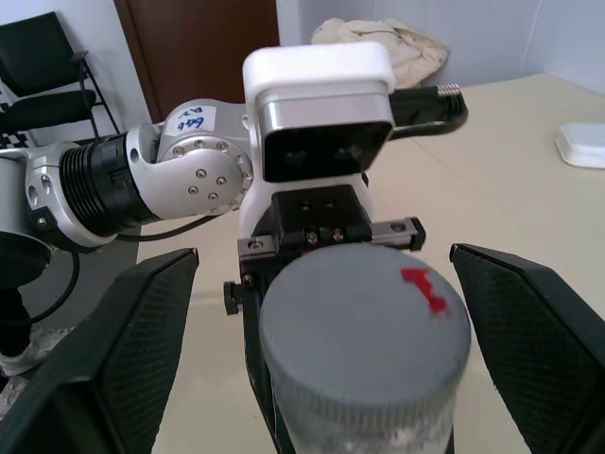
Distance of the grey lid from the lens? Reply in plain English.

I'd estimate 73 millimetres.

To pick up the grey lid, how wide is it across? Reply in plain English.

Close to 44 millimetres.

